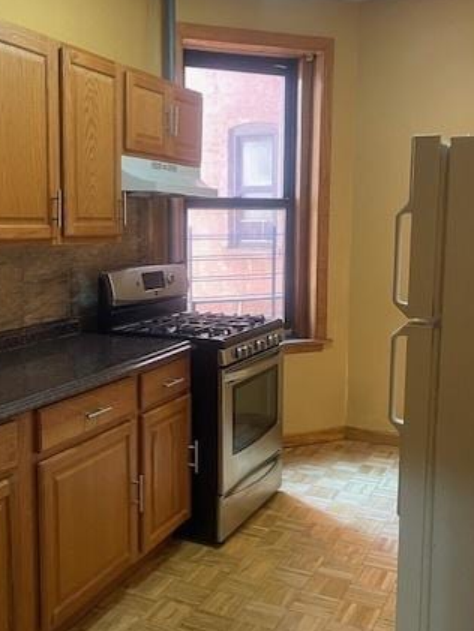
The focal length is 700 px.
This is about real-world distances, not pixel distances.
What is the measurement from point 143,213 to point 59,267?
0.72 meters

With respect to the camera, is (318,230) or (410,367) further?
(318,230)

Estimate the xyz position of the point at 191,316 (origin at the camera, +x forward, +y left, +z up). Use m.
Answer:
(3.51, 0.23, -0.01)

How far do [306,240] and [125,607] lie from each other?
8.04 ft

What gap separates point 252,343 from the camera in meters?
3.16

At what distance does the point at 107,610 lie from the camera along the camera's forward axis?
2519 millimetres

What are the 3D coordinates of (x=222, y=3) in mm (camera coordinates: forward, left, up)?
(3788, 79, 1704)

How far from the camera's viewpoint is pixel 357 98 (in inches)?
167

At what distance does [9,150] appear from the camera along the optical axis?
228 cm

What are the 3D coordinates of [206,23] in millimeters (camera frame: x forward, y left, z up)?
(3739, 167, 1578)

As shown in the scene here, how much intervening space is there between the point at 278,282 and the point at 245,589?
6.75 feet

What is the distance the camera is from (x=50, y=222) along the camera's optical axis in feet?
8.15

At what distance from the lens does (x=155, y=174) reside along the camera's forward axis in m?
3.03

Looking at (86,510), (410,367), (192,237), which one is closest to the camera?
(410,367)

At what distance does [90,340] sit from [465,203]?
1681 millimetres

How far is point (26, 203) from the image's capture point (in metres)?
2.37

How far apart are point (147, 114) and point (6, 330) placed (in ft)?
3.68

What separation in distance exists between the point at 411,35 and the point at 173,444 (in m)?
2.79

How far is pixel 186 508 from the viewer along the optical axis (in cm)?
299

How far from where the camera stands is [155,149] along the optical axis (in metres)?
3.11

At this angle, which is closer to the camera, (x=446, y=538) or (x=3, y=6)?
(x=446, y=538)

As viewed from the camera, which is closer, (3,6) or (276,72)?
(3,6)

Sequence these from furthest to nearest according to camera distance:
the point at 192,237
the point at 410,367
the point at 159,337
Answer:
1. the point at 192,237
2. the point at 159,337
3. the point at 410,367
